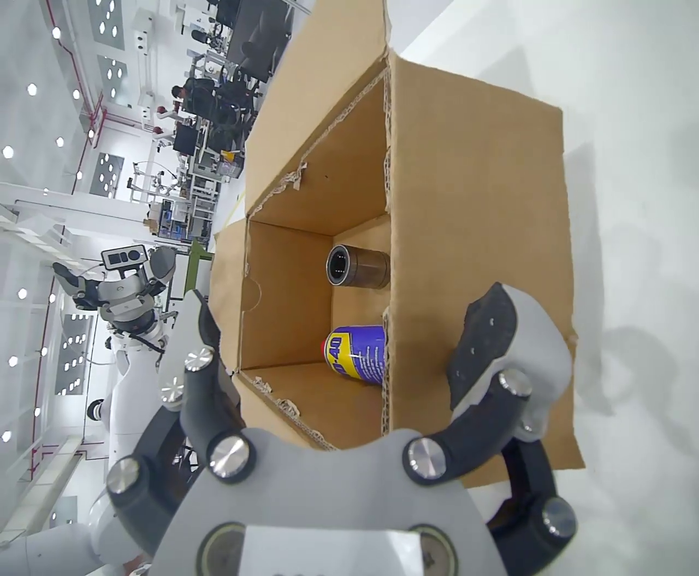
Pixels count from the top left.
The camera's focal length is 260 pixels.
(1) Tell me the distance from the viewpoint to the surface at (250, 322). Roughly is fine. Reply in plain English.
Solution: From the viewpoint of this photo, the surface at (250, 322) is 15 in away.
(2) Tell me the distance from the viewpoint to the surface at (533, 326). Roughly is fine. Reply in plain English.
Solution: From the viewpoint of this photo, the surface at (533, 326) is 3 in away.
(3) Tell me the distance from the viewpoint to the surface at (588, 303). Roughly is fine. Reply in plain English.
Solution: From the viewpoint of this photo, the surface at (588, 303) is 7 in away.
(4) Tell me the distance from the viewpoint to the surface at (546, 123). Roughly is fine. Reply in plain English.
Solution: From the viewpoint of this photo, the surface at (546, 123) is 6 in away.
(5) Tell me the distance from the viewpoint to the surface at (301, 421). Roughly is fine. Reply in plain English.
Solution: From the viewpoint of this photo, the surface at (301, 421) is 9 in away.
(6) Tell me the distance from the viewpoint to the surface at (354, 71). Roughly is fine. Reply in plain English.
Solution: From the viewpoint of this photo, the surface at (354, 71) is 7 in away.
